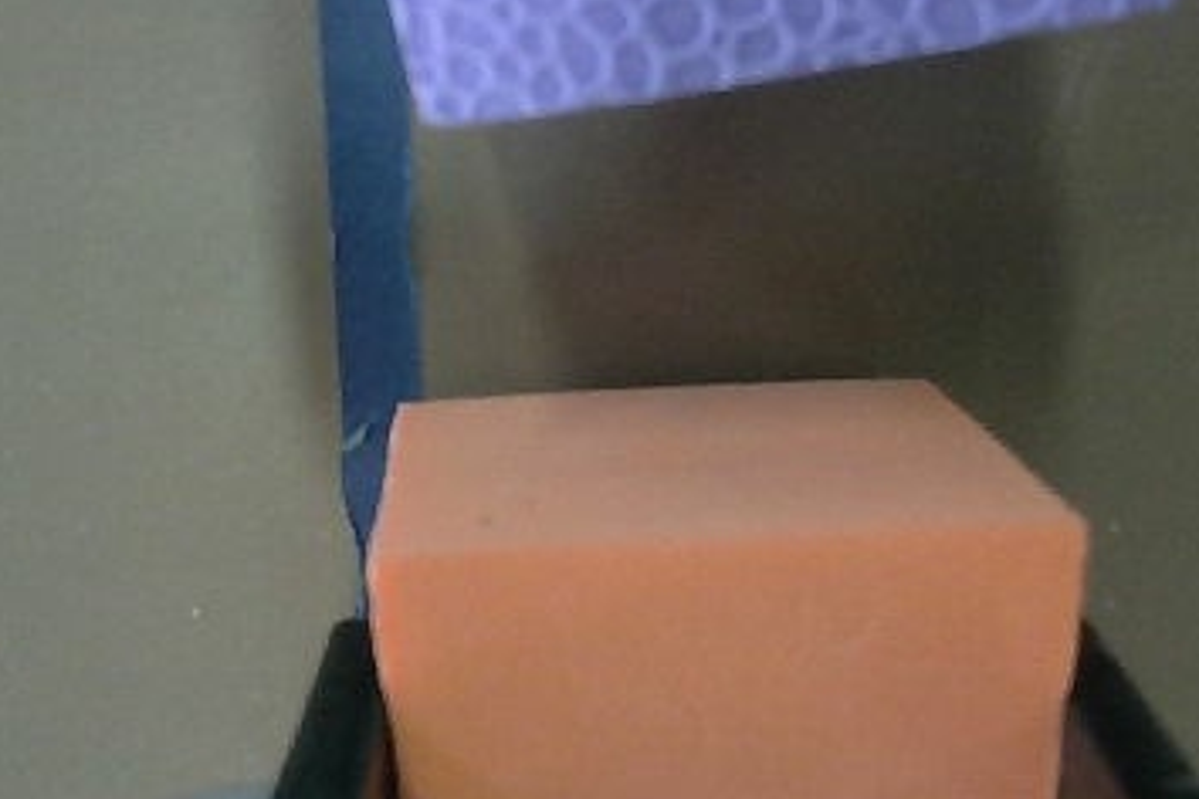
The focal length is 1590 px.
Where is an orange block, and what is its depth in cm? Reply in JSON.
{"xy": [726, 651], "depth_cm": 13.4}
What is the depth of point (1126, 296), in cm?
19.2
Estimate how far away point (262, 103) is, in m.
0.19
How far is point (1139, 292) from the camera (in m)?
0.19
